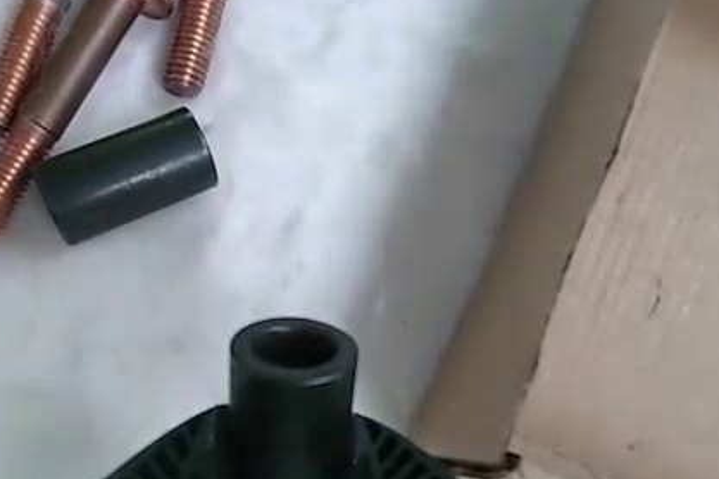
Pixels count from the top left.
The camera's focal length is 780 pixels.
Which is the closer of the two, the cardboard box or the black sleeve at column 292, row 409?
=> the black sleeve
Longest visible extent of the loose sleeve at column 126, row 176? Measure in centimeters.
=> 3.6 centimeters
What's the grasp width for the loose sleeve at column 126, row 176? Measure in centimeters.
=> 1.7 centimeters
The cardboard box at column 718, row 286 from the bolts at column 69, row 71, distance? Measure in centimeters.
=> 15.7 centimeters
